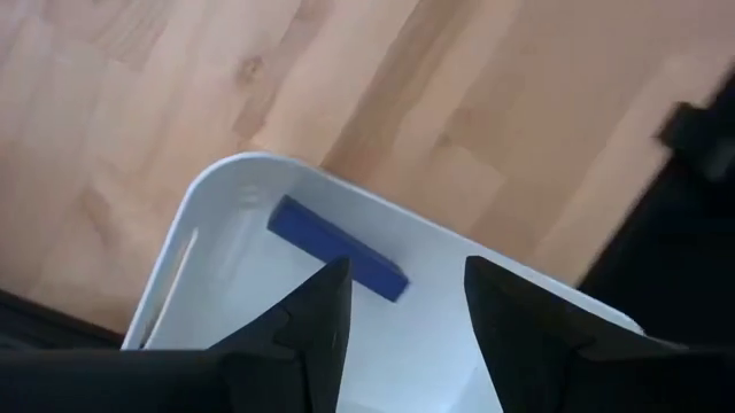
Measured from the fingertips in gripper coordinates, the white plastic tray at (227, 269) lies 8.7 cm to the left, 4.3 cm down and 8.0 cm forward.
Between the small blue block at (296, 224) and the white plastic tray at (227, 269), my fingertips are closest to the small blue block.
